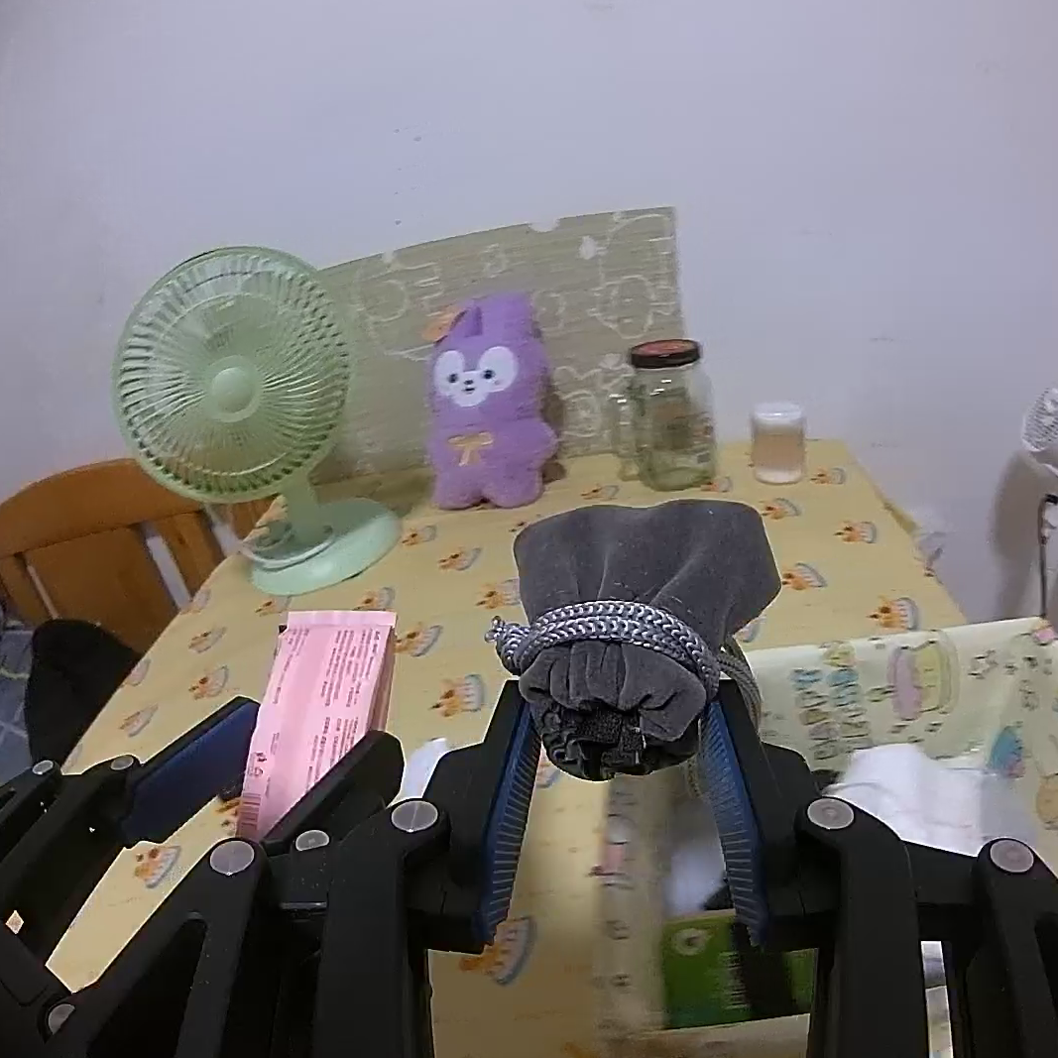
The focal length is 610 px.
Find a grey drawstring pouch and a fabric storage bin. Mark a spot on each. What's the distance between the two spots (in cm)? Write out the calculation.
Grey drawstring pouch: pixel (615, 705), depth ≈ 10.0 cm
Fabric storage bin: pixel (996, 696), depth ≈ 24.6 cm
Gap in the image plane ≈ 18.6 cm
Depth gap = 24.6 − 10.0 = 14.6 cm
Total distance = √(gap in the image plane² + depth gap²) = √(18.6² + 14.6²) = 23.6 cm
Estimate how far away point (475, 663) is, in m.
0.417
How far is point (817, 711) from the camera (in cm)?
24.8
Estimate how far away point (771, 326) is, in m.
0.652
